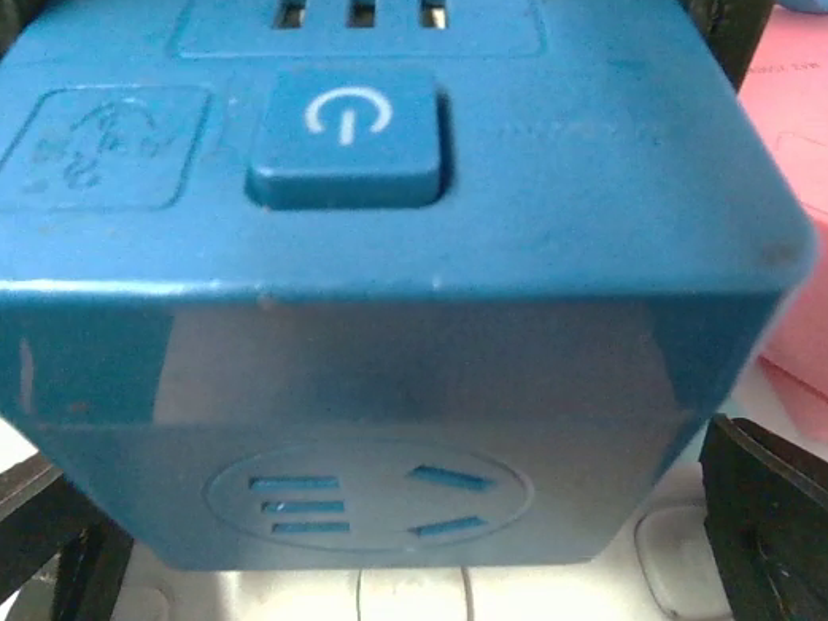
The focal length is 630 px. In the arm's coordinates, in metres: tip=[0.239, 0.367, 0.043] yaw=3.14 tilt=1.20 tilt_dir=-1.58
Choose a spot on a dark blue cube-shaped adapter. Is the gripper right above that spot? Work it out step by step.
Dark blue cube-shaped adapter: pixel (361, 227)
Going straight down, the gripper lands at: (419, 456)
Offset right in the picture ≈ -0.004 m
Offset up in the picture ≈ -0.015 m, ignoring height (the point only appears above the landing spot because of the viewpoint)
Picture right, in the arm's axes = (cos(yaw), sin(yaw)) = (cos(3.14), sin(3.14)) = (-1.000, 0.002)
Picture up, in the arm's axes = (-sin(yaw), cos(yaw)) = (-0.002, -1.000)
Move = offset right * picture right + offset up * picture up = -0.004 * (-1.000, 0.002) + (-0.015) * (-0.002, -1.000) = (0.004, 0.015) m
New position = tip + move = (0.239, 0.367) + (0.004, 0.015) = (0.243, 0.382) m
Length of the move = sqrt(0.004^2 + 0.015^2) = 0.016 m
Lined up (within 0.02 m)? 0.016 < 0.02, so yes
